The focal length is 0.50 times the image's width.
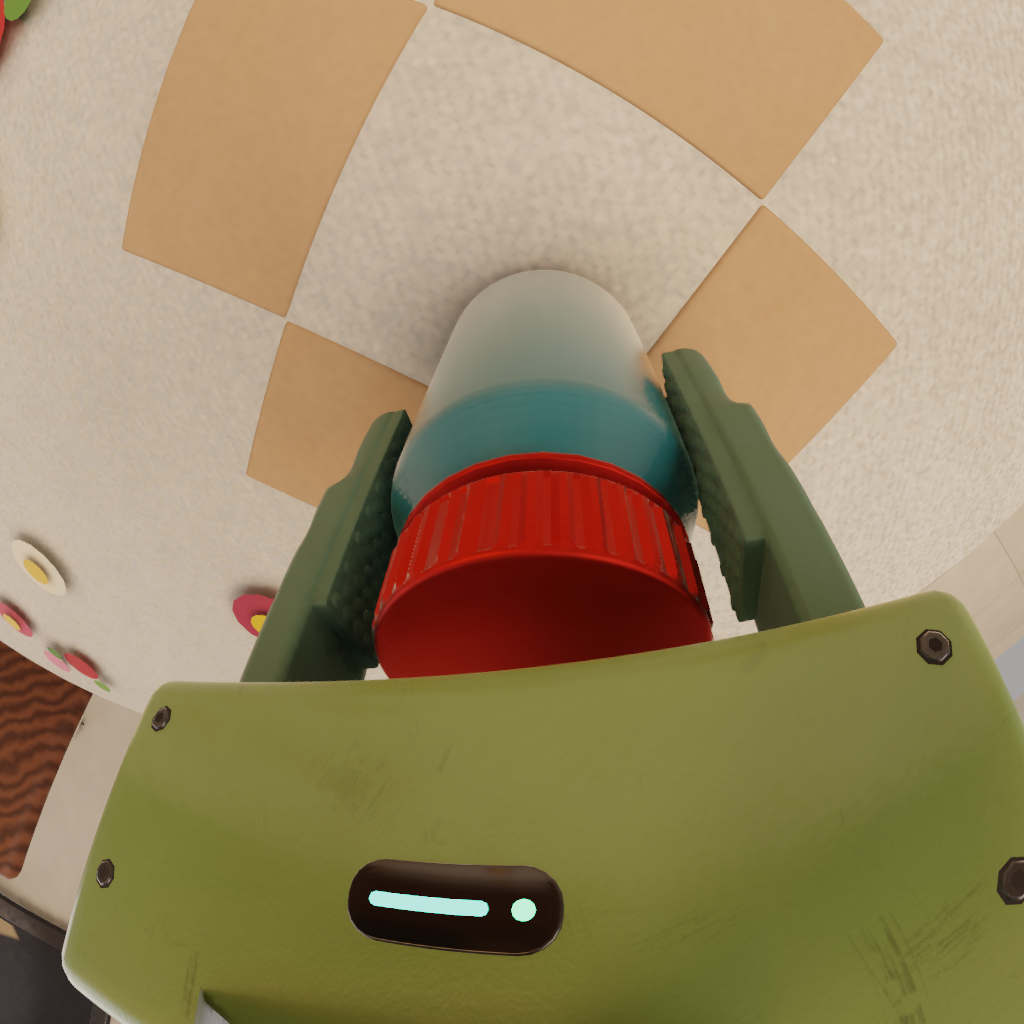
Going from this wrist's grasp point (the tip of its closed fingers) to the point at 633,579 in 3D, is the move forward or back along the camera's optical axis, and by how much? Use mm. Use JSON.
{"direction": "back", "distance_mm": 74}

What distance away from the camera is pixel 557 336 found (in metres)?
0.109

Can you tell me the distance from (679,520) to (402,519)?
56mm

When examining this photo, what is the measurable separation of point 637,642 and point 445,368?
79mm

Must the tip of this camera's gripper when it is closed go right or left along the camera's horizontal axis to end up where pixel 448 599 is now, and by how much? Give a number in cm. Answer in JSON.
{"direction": "left", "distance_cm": 1.7}

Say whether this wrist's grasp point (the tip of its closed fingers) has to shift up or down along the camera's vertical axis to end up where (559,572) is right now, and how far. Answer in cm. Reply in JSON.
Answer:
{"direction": "down", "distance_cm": 3.9}

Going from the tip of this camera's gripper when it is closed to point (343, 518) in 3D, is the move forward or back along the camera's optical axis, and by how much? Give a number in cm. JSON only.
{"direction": "back", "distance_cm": 3.9}

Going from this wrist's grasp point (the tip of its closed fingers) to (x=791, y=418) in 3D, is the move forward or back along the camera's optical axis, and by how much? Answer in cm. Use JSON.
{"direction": "forward", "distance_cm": 5.3}

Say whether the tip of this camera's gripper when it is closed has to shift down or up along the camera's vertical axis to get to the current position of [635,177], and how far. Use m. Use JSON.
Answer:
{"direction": "up", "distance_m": 0.080}

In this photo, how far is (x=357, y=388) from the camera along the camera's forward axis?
0.199 metres

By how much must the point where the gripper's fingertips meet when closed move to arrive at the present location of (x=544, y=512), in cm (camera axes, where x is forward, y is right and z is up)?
(-7.0, -0.3, -3.1)

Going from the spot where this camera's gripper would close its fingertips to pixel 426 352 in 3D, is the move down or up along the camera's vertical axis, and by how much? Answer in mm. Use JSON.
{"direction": "up", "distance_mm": 30}

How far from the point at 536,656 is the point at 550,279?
0.117 m

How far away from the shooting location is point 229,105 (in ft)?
0.397

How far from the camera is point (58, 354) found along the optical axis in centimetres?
18.4

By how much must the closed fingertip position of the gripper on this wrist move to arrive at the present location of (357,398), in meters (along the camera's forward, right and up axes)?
(0.059, -0.072, 0.016)

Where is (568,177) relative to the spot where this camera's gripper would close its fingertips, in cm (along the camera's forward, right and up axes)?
(0.1, 1.1, 7.9)

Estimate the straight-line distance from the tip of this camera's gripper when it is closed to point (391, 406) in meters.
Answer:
0.085

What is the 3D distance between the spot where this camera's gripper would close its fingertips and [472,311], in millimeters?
37

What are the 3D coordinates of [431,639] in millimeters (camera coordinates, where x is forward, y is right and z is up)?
(81, -13, -21)
